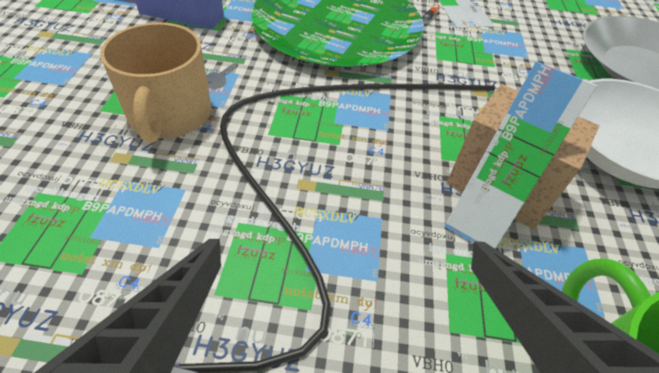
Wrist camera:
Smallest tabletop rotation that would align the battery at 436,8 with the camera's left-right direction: 59 deg
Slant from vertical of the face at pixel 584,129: 90 deg
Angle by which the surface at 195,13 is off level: 90 deg
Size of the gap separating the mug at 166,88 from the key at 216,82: 0.008 m
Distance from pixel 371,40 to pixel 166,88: 0.260 m
